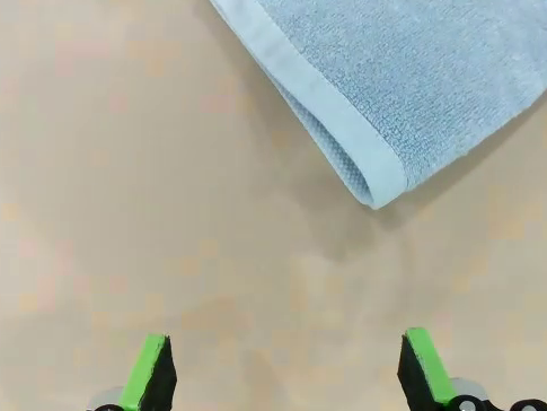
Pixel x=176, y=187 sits 0.20 m from the camera.
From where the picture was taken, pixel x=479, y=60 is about 0.20 m away.
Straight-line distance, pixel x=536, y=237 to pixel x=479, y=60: 0.11 m.
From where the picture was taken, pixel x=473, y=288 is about 0.22 m away.
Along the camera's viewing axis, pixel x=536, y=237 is 0.21 m out.
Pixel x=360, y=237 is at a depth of 0.21 m.
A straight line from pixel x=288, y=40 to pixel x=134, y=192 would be 0.11 m long.
